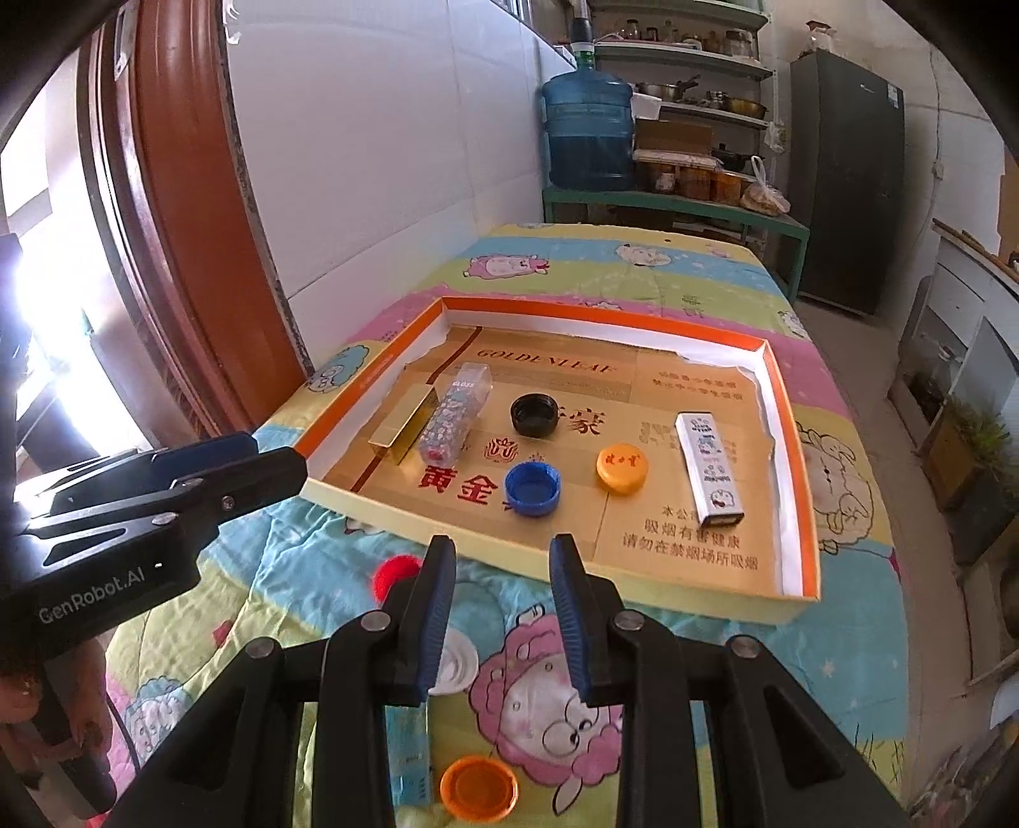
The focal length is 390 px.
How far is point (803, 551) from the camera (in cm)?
14.9
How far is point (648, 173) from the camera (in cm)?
89.8
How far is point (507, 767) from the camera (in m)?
0.12
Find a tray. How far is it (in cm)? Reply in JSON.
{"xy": [790, 446], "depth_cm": 19.5}
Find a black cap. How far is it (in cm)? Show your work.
Location: (533, 414)
Edges: (510, 416), (558, 416)
Size in the image = 558 - 510 = 48 px
Actual size ≈ 3.1 cm
Depth = focal length * actual size / size in the image = 390 * 3.1 / 48 = 25.2 cm
